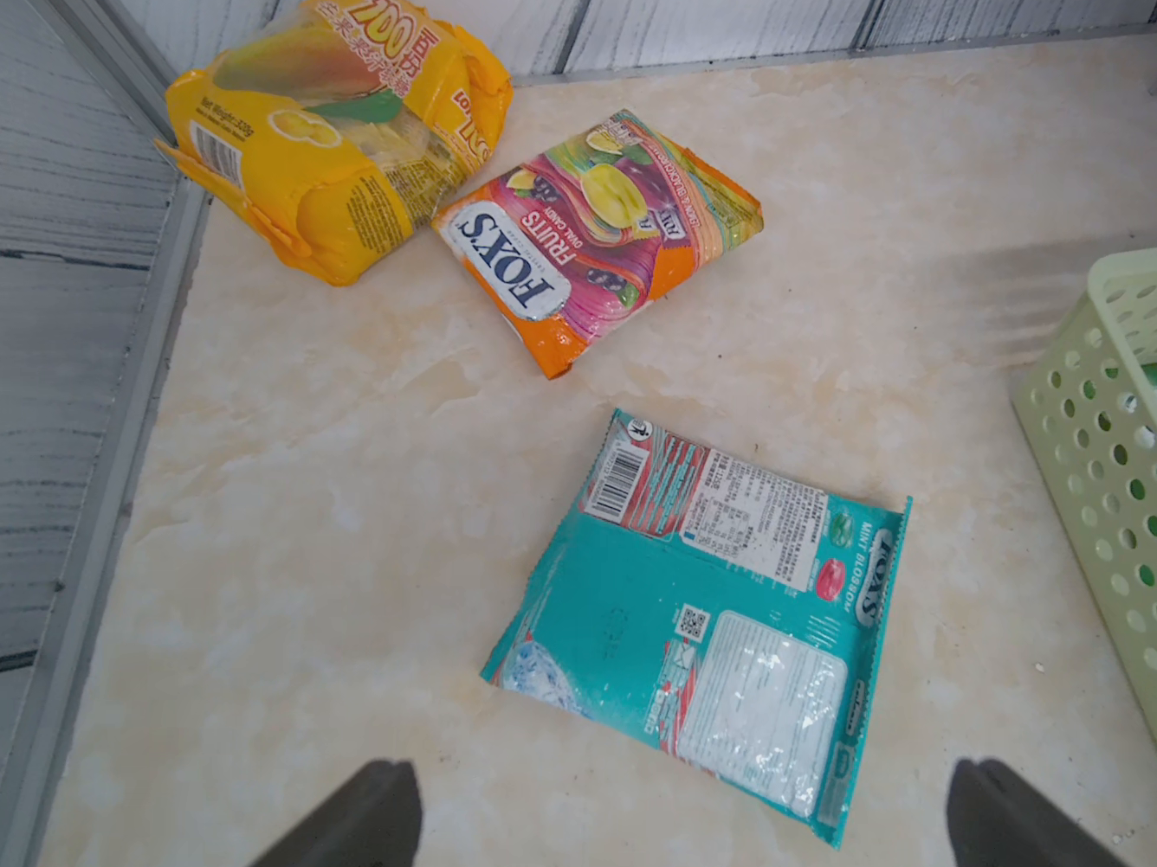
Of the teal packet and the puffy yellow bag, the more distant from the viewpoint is the puffy yellow bag.
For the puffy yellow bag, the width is 15.3 centimeters.
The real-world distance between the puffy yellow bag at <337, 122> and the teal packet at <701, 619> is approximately 31.8 centimeters.
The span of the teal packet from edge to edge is 14.9 centimeters.
